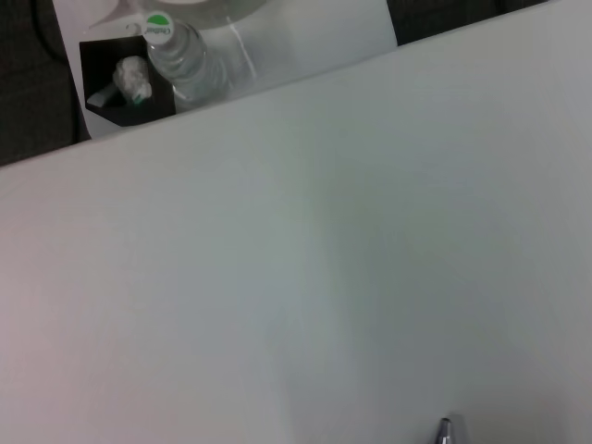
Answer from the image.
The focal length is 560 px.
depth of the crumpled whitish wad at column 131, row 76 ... 0.641 m
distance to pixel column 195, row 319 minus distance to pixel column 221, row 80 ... -0.503 m
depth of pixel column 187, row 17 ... 0.640 m
